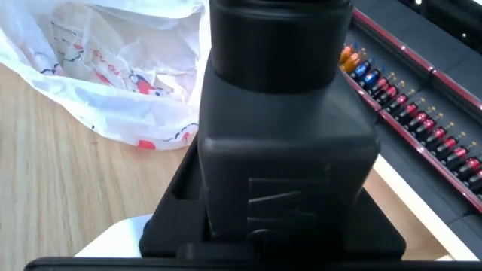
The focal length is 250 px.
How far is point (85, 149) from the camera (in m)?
0.21
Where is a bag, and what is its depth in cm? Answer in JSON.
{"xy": [111, 55], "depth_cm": 34.1}
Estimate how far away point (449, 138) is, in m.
1.56
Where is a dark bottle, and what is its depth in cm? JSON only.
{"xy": [434, 138], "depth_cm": 159.5}
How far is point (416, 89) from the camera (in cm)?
173.6
